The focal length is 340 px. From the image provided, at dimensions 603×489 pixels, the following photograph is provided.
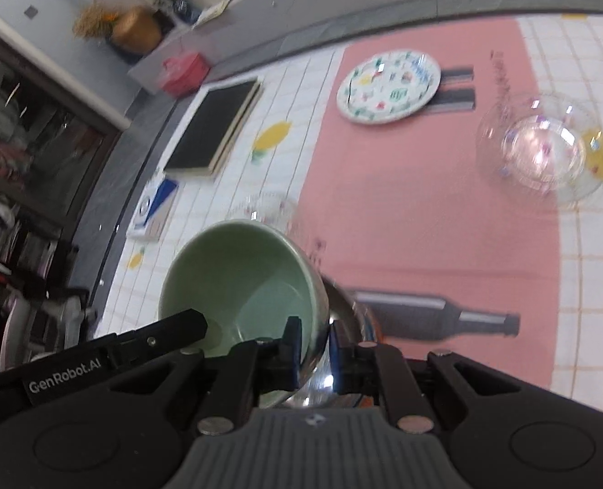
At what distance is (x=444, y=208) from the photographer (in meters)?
0.307

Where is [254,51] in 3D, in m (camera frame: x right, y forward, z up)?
(-0.256, 1.576, 1.011)

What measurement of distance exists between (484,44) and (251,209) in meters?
0.399

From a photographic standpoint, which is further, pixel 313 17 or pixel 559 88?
pixel 313 17

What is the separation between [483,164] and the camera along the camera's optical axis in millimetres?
301

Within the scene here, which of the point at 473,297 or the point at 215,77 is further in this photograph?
the point at 215,77

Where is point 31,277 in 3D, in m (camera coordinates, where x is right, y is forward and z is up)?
(-1.259, 1.210, -0.148)

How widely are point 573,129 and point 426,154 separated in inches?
6.75

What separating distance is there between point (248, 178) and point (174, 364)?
0.423 m

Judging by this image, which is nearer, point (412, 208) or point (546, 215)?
point (546, 215)

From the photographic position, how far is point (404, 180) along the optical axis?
1.130 ft

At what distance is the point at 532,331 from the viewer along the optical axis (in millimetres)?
223

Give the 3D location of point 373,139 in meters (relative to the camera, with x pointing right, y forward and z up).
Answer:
(0.086, 0.388, 0.126)

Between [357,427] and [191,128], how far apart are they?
2.084ft

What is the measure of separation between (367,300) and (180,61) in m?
1.934

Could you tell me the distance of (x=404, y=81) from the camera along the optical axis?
0.394 m

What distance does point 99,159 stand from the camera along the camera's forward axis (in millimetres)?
2141

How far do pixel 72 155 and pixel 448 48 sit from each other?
275.8 cm

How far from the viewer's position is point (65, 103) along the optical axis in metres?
1.840

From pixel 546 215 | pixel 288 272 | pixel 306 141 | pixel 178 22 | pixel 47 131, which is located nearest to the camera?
pixel 288 272

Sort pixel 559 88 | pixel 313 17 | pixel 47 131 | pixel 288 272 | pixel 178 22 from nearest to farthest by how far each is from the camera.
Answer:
pixel 288 272 → pixel 559 88 → pixel 313 17 → pixel 178 22 → pixel 47 131

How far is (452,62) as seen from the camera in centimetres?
37.5

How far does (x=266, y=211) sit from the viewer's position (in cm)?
43.0
